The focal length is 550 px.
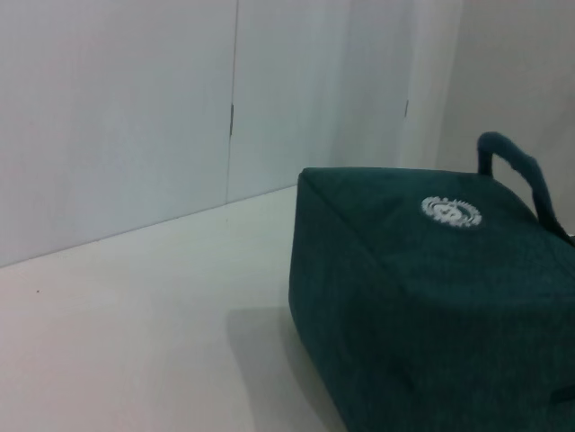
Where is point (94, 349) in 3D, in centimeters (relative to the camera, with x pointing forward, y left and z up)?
(38.6, 13.1, -9.2)

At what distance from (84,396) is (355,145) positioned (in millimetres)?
851

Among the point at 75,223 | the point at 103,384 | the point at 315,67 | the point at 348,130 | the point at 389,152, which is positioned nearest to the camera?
the point at 103,384

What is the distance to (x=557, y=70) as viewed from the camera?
4.510 ft

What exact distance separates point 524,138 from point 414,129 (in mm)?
306

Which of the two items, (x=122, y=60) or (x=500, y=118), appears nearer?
(x=122, y=60)

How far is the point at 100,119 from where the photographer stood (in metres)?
0.57

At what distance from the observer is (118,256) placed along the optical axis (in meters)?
0.56

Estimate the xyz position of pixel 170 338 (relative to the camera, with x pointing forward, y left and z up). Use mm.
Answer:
(410, 83, -90)

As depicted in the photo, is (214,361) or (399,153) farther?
(399,153)

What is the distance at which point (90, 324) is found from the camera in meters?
0.42

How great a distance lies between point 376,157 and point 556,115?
0.53 metres

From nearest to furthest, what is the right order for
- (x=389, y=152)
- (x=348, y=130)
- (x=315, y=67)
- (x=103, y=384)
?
(x=103, y=384) → (x=315, y=67) → (x=348, y=130) → (x=389, y=152)

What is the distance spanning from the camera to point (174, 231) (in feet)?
2.15

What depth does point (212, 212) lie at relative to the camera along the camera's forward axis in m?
0.74

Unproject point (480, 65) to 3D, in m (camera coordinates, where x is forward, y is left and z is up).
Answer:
(1.459, -0.524, 0.405)

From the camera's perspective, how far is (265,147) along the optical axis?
0.84 metres

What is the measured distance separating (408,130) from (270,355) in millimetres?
1033

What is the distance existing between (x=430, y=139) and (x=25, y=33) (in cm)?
119.5

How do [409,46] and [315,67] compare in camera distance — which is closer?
[315,67]

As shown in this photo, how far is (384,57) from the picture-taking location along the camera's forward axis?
44.24 inches

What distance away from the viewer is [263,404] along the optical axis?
34.2 centimetres

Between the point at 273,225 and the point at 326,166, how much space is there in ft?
1.11
